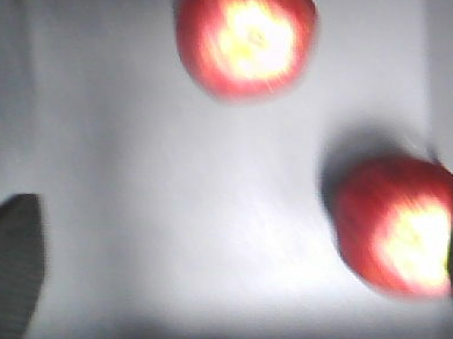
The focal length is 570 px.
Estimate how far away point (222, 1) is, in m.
0.269
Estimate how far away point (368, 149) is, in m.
0.349
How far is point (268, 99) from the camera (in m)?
0.349
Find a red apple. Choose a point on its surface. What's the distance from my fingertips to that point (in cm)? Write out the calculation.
Where the fingertips would meet: pixel (247, 231), depth ≈ 12.0 cm
Red apple: pixel (247, 17), depth ≈ 26.5 cm
Ahead = object depth − fingertip depth = 26.5 − 12.0 = 14.5 cm
Right of the fingertips ≈ 0.0 cm
Down from the fingertips ≈ -6.2 cm
Straight-line distance = √(ahead² + right² + down²) = √(14.5² + 0.0² + (-6.2)²) = 15.8 cm
